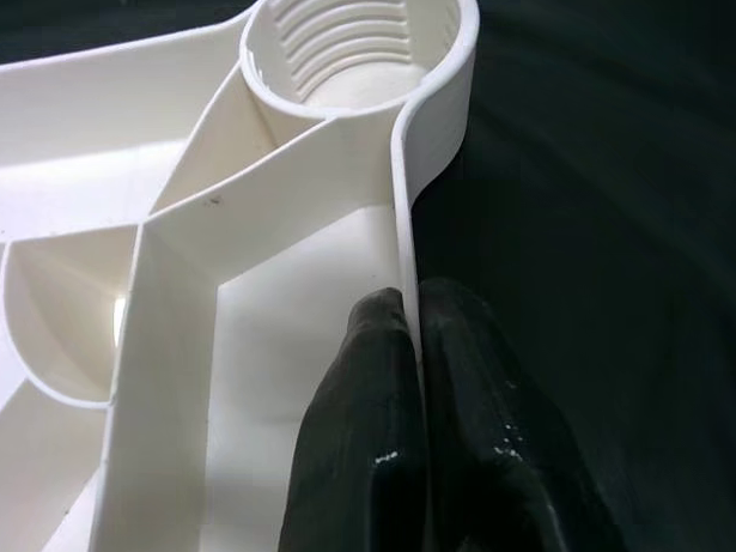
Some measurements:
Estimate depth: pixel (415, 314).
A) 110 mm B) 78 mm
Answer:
B
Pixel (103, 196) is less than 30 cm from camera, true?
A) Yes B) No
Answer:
A
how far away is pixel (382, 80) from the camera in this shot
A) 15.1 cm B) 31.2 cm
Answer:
A
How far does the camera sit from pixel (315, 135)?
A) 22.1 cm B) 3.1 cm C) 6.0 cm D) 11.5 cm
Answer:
D
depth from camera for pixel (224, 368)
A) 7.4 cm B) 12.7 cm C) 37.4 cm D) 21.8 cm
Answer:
B
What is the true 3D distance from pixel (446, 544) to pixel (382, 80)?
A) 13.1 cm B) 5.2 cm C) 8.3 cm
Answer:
A
